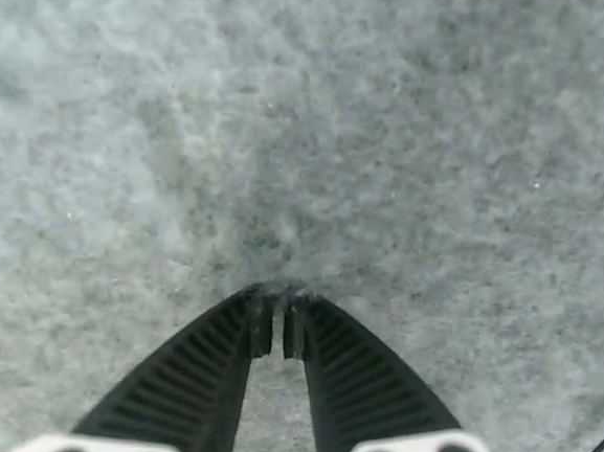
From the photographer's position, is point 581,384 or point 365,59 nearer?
point 365,59

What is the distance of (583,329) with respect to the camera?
0.12 metres

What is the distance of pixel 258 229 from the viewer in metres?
0.11

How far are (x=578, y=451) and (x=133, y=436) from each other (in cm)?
13.0

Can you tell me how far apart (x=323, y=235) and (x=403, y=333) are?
35 millimetres

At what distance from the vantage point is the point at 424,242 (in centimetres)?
11.4

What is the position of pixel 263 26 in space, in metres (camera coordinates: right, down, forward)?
(-0.008, -0.041, 0.097)

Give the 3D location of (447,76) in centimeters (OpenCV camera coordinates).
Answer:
(3.1, -3.2, 10.0)

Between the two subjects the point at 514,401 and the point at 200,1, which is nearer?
the point at 200,1

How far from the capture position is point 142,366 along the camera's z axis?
0.09m

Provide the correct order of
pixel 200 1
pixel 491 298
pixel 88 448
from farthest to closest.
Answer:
pixel 491 298 → pixel 200 1 → pixel 88 448

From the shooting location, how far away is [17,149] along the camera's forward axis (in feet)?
0.35

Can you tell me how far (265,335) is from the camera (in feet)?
0.37

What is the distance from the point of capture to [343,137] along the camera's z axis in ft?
0.34

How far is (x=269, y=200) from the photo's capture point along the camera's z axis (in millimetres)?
110

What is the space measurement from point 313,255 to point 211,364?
0.04m

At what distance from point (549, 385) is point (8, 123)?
0.492 ft

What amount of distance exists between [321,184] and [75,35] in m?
0.06

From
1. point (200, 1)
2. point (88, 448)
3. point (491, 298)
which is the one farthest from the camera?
point (491, 298)

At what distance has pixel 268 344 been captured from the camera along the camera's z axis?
116 mm

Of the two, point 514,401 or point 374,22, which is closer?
point 374,22

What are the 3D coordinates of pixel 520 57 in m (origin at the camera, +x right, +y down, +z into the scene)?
(0.046, -0.036, 0.099)
